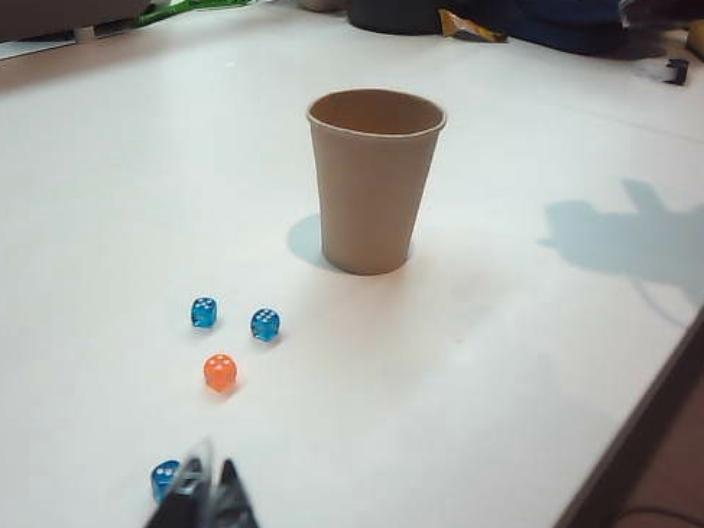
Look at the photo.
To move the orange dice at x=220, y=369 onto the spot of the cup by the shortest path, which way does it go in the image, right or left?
right

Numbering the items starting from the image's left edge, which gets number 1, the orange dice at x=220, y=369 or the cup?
the orange dice

